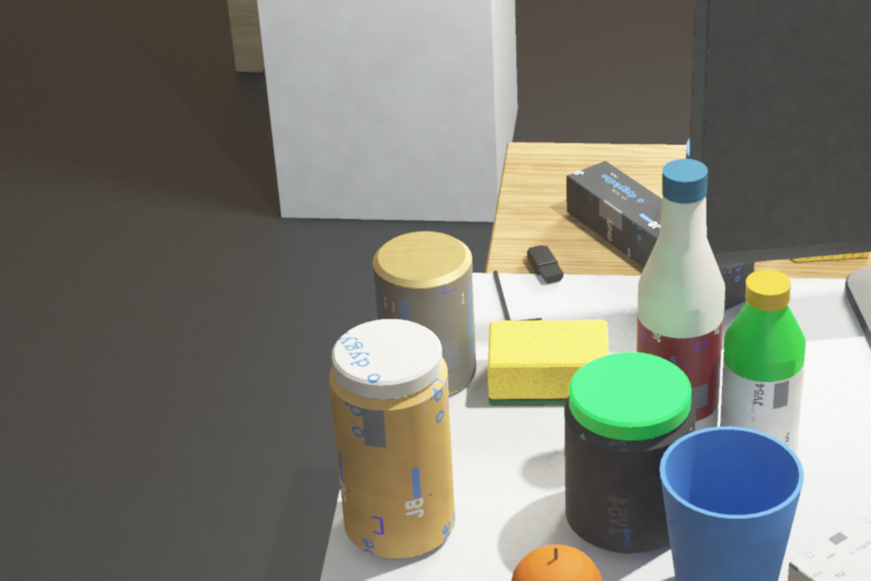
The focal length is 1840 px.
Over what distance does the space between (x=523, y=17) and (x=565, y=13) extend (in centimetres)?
8.1

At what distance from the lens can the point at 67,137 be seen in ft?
10.324

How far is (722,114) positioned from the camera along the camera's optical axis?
1.318 meters

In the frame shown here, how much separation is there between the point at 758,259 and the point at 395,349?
33.4 cm

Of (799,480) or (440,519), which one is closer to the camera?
(799,480)

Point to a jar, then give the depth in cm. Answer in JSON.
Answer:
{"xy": [393, 438], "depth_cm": 119.8}

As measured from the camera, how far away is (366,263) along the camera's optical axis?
9.117 ft

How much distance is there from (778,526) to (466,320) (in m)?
0.333

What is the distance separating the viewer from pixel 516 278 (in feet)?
5.057

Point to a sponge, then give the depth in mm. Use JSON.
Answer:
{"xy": [540, 359], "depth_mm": 1381}

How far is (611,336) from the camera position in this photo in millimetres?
1467

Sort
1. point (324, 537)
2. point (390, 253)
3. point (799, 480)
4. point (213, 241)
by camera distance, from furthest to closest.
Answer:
1. point (213, 241)
2. point (324, 537)
3. point (390, 253)
4. point (799, 480)

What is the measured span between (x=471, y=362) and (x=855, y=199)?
1.026 feet

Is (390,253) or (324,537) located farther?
(324,537)

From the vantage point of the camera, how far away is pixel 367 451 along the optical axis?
1208mm

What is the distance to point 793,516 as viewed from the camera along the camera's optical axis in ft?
3.789

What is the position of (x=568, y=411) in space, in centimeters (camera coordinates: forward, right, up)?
(123.4, 8.9, -8.1)

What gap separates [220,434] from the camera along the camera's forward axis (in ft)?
8.056

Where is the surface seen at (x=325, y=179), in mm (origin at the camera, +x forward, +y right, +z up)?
(2843, -170, 171)
